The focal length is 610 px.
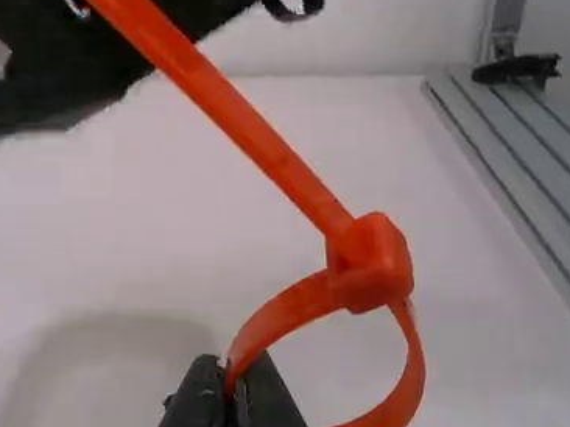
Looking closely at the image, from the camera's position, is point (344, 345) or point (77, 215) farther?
point (77, 215)

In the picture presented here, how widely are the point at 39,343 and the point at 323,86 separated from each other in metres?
0.546

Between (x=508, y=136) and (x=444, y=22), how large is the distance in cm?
25.5

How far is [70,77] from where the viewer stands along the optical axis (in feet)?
0.407

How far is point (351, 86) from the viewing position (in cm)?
85.1

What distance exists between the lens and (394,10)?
0.835m

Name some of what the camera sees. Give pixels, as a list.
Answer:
- orange plastic cable tie [363, 253]

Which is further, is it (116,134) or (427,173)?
(116,134)

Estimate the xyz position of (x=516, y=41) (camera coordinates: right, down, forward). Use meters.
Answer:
(0.311, -0.233, 0.832)

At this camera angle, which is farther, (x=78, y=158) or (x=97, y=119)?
(x=97, y=119)

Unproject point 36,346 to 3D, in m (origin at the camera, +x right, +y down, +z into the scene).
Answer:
(-0.179, 0.096, 0.432)

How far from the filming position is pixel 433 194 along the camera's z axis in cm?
62.5

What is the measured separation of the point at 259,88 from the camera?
845 millimetres

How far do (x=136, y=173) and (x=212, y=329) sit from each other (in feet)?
0.806

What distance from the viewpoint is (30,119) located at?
0.104m

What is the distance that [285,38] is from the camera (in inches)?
33.52

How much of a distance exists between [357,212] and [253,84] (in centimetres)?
33.4

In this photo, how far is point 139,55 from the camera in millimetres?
142
